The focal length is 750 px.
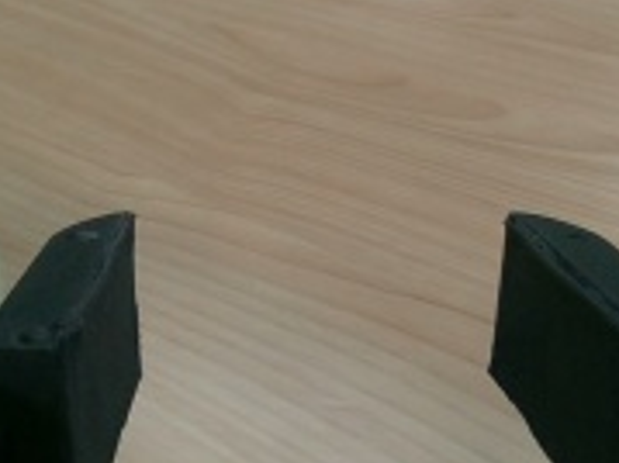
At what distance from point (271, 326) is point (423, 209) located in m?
0.071

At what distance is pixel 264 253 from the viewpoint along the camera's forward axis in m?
0.260

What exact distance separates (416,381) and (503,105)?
5.07 inches

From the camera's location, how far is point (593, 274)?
0.088m

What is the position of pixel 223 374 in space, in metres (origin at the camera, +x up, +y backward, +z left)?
(-0.044, -0.230, 0.027)

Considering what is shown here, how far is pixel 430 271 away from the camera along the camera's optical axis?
0.822 feet

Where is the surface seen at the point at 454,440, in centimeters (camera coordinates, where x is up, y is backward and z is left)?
(-5.8, -21.3, -4.0)

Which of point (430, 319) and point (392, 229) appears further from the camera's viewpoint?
point (392, 229)

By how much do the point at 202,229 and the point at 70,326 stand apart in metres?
0.198

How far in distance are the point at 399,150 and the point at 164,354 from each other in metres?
0.118

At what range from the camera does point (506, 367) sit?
0.110 m

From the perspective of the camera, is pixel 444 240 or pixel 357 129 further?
pixel 357 129

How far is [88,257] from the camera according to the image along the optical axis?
86 millimetres

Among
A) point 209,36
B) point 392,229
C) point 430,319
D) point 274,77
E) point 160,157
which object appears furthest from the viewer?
point 209,36

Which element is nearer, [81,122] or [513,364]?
[513,364]

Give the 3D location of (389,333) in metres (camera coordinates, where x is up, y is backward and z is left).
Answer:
(-0.032, -0.237, -0.024)

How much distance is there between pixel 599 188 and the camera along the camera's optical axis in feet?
0.885

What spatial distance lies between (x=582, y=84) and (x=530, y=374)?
235 mm

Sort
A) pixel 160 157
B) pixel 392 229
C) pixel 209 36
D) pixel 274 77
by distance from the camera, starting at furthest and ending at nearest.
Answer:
1. pixel 209 36
2. pixel 274 77
3. pixel 160 157
4. pixel 392 229

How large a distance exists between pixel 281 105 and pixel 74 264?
233 millimetres

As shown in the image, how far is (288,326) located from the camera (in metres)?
0.240

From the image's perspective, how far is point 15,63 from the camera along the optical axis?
0.341 m

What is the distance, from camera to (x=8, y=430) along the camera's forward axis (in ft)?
0.223
